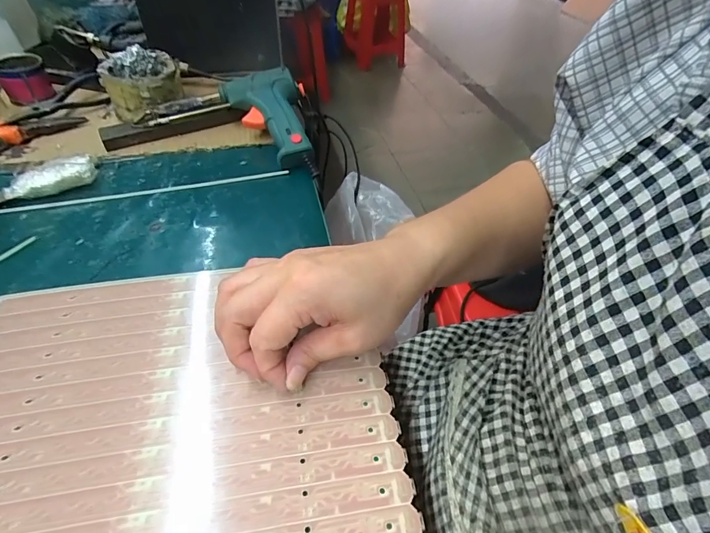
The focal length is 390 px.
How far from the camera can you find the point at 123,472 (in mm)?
215

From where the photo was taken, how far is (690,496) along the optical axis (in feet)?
0.429

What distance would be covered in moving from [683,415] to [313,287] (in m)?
0.166

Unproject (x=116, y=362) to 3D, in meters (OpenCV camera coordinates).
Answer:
(-0.163, 0.066, 0.265)

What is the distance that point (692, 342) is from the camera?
0.143 metres

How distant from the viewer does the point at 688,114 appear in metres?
0.174

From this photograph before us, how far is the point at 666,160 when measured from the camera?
0.585 ft

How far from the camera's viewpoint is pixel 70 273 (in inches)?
12.93

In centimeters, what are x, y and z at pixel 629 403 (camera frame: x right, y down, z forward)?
(11.6, 5.8, 16.2)

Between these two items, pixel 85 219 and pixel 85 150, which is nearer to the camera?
pixel 85 219

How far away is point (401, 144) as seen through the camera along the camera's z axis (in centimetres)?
206.6

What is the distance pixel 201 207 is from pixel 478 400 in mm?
314

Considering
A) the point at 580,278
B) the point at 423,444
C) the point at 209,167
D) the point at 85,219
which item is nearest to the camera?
the point at 580,278

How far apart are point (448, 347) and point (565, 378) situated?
0.721 feet

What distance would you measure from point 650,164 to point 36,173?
51.1 centimetres

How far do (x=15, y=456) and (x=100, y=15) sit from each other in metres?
0.719

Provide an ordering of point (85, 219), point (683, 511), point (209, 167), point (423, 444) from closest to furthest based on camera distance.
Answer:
point (683, 511), point (423, 444), point (85, 219), point (209, 167)

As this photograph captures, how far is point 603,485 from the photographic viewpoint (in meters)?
0.164

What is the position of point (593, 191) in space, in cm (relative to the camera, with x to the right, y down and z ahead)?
(12.5, -3.9, 20.5)

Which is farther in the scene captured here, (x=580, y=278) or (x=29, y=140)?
(x=29, y=140)

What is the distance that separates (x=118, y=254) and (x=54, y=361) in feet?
0.365

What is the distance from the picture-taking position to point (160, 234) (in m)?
0.367

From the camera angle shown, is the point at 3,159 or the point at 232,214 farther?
the point at 3,159
